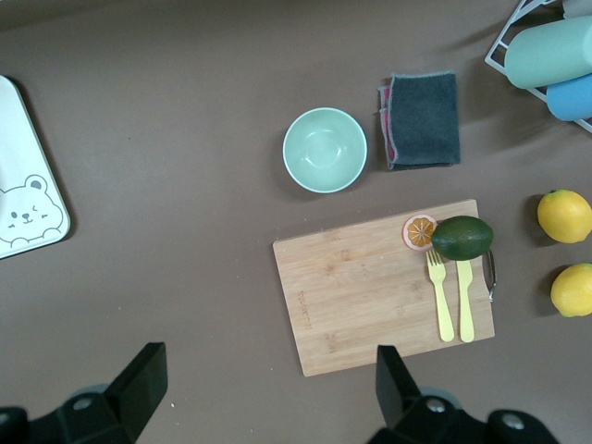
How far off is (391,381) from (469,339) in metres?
0.55

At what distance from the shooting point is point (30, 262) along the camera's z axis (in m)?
0.59

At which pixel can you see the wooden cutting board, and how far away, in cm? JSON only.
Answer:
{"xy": [379, 283], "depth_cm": 58.0}

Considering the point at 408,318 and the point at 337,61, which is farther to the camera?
the point at 408,318

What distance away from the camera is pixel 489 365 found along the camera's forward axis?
613mm

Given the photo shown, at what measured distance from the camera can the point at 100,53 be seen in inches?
21.39

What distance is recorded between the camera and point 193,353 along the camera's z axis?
2.002 ft

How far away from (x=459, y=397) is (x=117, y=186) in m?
0.68

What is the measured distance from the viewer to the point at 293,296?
0.58m

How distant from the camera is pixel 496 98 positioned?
0.55 m

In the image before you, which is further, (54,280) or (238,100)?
(54,280)

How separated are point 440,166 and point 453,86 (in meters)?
0.12

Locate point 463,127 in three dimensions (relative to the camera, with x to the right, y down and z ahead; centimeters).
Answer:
(26.0, -15.1, 55.8)

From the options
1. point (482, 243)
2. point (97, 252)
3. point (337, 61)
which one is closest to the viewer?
point (482, 243)

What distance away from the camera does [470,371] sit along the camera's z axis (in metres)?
0.61

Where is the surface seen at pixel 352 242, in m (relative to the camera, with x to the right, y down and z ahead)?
(0.087, 0.030, 0.570)

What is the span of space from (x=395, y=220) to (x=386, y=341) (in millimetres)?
204

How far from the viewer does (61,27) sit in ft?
1.76
